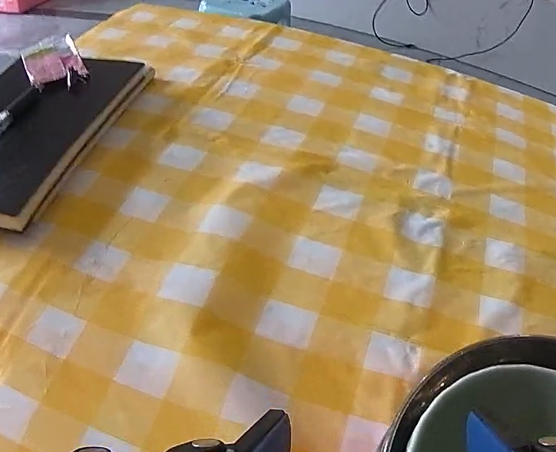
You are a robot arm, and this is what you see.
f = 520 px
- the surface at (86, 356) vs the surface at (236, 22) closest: the surface at (86, 356)
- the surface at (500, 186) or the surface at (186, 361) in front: the surface at (186, 361)
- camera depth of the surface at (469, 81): 52.9 centimeters
